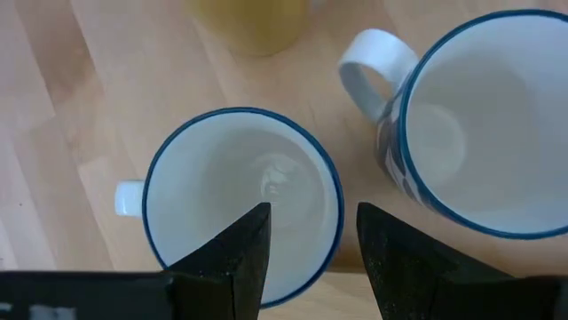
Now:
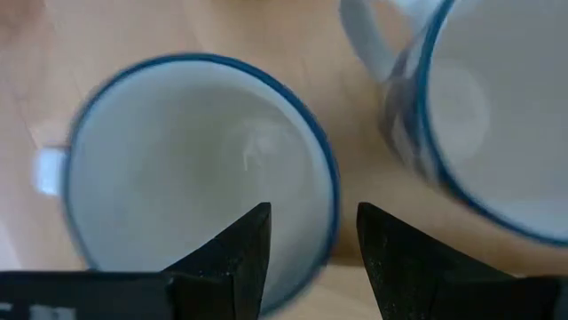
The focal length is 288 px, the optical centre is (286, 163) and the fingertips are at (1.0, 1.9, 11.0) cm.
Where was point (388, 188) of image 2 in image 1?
[385, 204]
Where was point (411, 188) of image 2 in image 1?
[404, 204]
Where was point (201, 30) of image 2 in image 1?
[225, 84]
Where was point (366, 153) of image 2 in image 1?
[366, 176]
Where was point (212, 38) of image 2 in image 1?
[235, 90]
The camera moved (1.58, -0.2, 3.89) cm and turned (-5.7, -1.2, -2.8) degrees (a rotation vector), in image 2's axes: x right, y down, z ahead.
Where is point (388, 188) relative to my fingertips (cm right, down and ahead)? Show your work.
Match in image 1: (385, 204)
Lens distortion: small
With the camera's turn undone = (385, 204) rotated by (5.7, 1.2, 2.8) degrees = (389, 180)
Shift in y = 180 - 188 = -8 px, too small to triangulate
Depth by eye ≈ 18.6 cm
Right of the camera = (x - centre x) × depth / focal length = (388 - 286) × 18.6 / 288 = 6.6 cm
Down from the camera = (y - centre y) × depth / focal length = (188 - 163) × 18.6 / 288 = 1.6 cm
Offset = (right, down, depth) - fingertips = (6.6, 1.6, 18.6) - (1.0, 1.9, 11.0) = (5.6, -0.3, 7.6) cm
Would closing now pinch that exact spot? no
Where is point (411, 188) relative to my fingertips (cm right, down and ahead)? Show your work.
Match in image 1: (404, 204)
Lens distortion: small
With the camera's turn undone = (404, 204) rotated by (5.7, 1.2, 2.8) degrees = (408, 181)
Shift in y = 181 - 188 = -7 px, too small to triangulate
Depth by eye ≈ 18.5 cm
Right of the camera = (x - centre x) × depth / focal length = (411 - 286) × 18.5 / 288 = 8.0 cm
Down from the camera = (y - centre y) × depth / focal length = (188 - 163) × 18.5 / 288 = 1.6 cm
Offset = (right, down, depth) - fingertips = (8.0, 1.6, 18.5) - (1.0, 1.9, 11.0) = (7.0, -0.3, 7.5) cm
Would closing now pinch that exact spot? no
